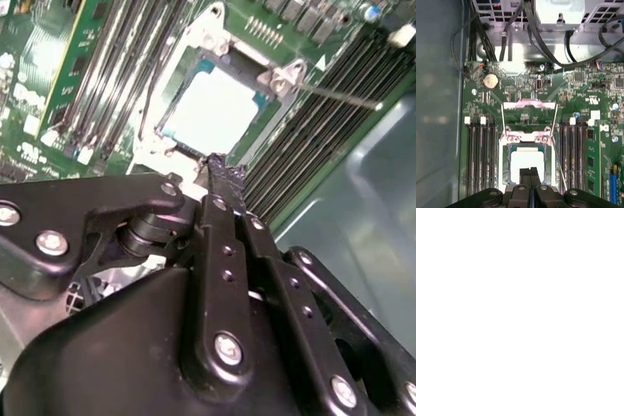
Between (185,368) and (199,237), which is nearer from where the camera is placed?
(185,368)

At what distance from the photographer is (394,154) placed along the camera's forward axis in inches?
7.85

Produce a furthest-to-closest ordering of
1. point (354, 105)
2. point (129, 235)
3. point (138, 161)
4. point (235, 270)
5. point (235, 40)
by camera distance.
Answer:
point (138, 161) → point (354, 105) → point (235, 40) → point (129, 235) → point (235, 270)

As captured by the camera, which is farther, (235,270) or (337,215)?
(337,215)

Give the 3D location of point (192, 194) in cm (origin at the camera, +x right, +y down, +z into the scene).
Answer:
(-0.6, -0.6, 14.1)

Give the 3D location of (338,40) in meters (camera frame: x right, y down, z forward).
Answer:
(0.071, -0.092, 0.190)

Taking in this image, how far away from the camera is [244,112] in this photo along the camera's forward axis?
20.6 centimetres

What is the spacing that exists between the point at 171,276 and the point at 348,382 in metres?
0.043

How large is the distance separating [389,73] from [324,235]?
0.100 meters

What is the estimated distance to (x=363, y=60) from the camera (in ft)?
0.639

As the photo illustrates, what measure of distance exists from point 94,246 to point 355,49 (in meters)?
0.177

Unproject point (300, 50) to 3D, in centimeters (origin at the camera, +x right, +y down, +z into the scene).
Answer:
(5.1, -8.8, 19.3)

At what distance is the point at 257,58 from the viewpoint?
192mm

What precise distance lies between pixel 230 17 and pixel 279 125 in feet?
0.226

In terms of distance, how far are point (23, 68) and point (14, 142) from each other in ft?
0.170

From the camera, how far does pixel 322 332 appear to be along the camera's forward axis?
3.18 inches

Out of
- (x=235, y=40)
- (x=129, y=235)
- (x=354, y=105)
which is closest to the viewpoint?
(x=129, y=235)

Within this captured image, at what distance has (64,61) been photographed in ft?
0.538

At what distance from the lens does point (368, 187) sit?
0.205 m

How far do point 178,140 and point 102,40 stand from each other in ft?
0.231

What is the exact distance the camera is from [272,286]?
0.307ft

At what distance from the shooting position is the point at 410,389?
0.082m

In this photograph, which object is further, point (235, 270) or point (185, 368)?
point (235, 270)
